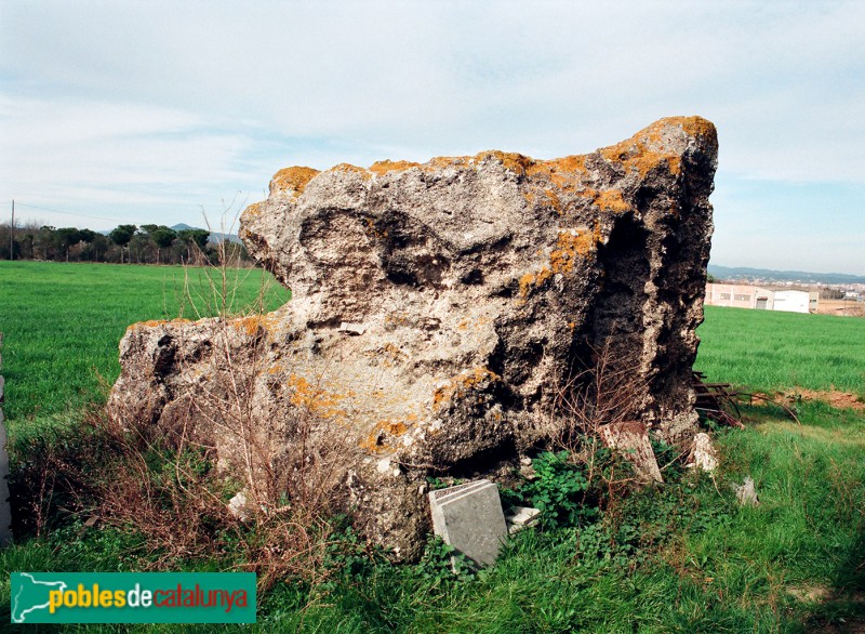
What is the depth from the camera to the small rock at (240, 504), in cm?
448.8
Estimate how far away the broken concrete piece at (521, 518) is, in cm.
439.5
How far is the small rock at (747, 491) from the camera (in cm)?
527.7
